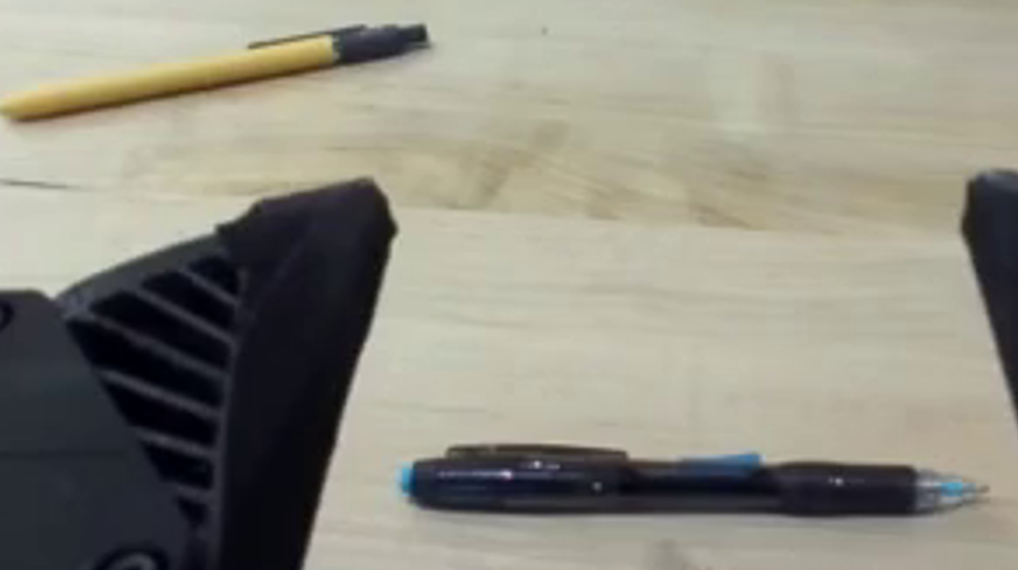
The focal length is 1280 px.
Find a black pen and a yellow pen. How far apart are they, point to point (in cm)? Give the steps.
Black pen: pixel (495, 477), depth ≈ 31.9 cm
Yellow pen: pixel (341, 47), depth ≈ 45.6 cm
Offset across the image ≈ 13.6 cm
Depth offset = 45.6 - 31.9 = 13.7 cm
Distance = √(offset across the image² + depth offset²) = √(13.6² + 13.7²) = 19.3 cm
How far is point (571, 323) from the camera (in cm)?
36.8
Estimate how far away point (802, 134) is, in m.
0.433
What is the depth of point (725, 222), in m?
0.400
